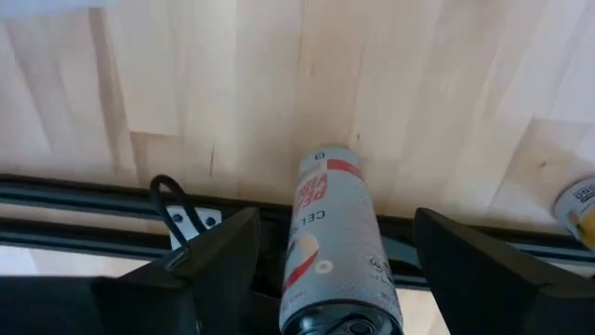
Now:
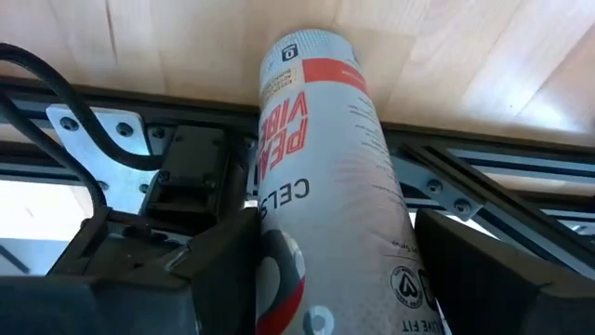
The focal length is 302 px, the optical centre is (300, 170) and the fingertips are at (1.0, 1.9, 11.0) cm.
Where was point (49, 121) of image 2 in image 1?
[169, 216]
